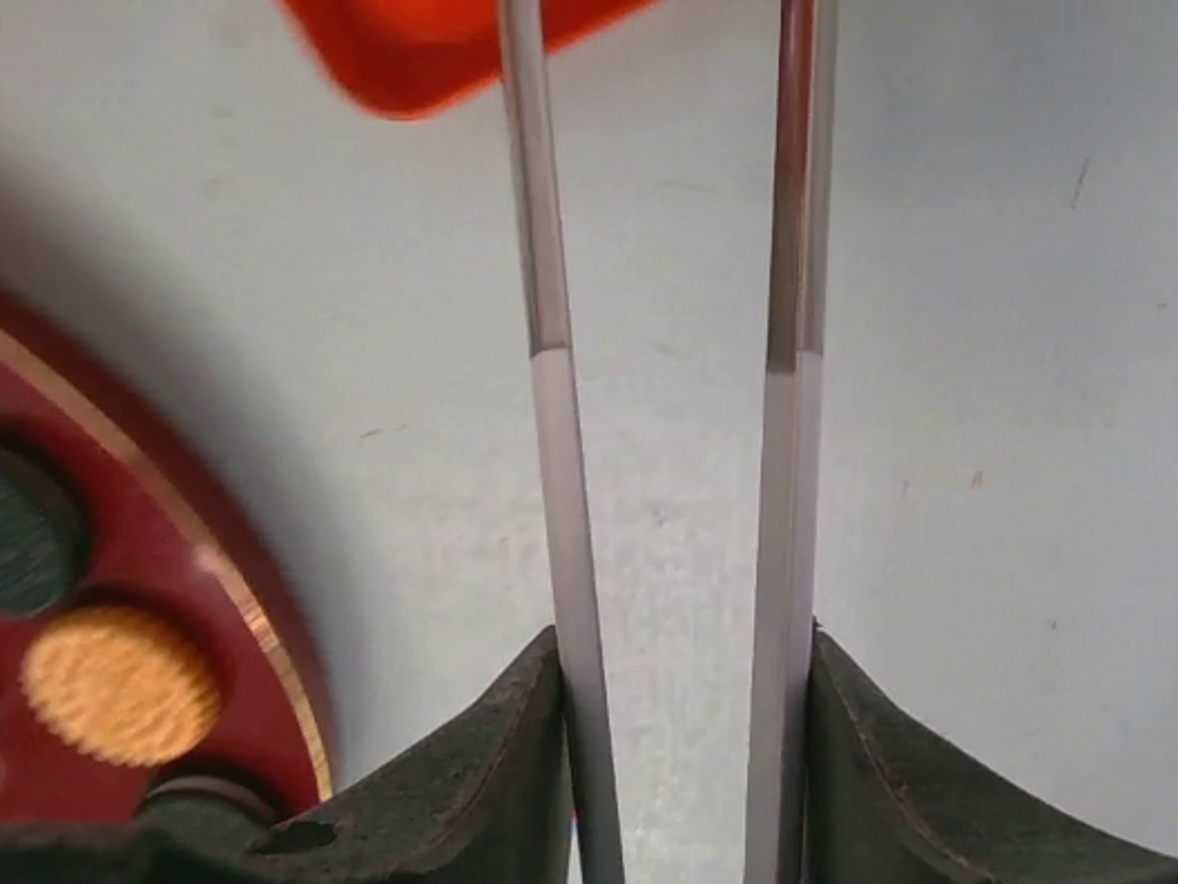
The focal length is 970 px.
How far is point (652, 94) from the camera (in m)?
0.19
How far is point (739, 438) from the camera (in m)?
0.22
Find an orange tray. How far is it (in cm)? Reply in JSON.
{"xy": [409, 50], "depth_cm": 18.5}
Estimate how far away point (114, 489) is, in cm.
23.4
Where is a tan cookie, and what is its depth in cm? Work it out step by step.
Position in the image: (114, 675)
Opposite edges: (47, 628), (198, 742)
Size in pixels = √((198 - 47)² + (742 - 628)²) = 189 px
Actual size ≈ 4.7 cm
Depth = focal length × actual size / size in pixels = 970 × 4.7 / 189 = 24.1 cm
